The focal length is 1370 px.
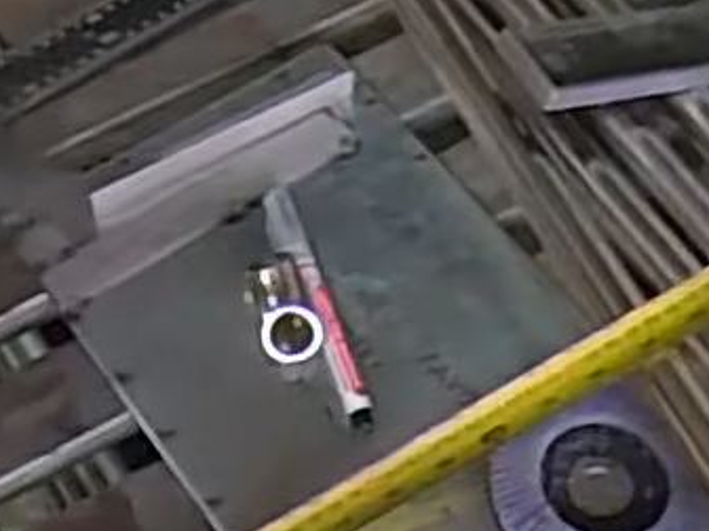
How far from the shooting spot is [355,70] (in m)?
0.725

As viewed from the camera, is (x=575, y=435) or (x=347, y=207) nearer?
(x=575, y=435)

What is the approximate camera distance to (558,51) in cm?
64.2

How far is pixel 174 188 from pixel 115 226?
35 mm

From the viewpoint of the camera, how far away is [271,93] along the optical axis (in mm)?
706

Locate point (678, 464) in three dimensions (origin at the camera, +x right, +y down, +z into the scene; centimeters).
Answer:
(14.1, 8.7, 60.4)

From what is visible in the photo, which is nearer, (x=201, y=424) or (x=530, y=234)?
(x=201, y=424)

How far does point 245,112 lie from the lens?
2.286ft

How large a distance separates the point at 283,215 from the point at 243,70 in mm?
96

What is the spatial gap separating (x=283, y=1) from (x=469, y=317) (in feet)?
0.683

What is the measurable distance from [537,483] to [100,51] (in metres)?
0.319

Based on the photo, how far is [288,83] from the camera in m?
0.712

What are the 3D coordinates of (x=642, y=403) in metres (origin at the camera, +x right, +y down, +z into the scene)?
(0.128, 0.061, 0.614)

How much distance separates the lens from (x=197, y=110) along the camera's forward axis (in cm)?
70.2

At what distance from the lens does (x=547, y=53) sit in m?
0.640

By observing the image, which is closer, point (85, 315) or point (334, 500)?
point (334, 500)

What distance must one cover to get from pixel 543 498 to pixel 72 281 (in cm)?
24.6

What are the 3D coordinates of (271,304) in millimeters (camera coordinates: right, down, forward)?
(-38, 18, 622)

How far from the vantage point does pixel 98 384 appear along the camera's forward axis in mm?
629

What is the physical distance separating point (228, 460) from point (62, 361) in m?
0.094

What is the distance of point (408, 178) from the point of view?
695mm
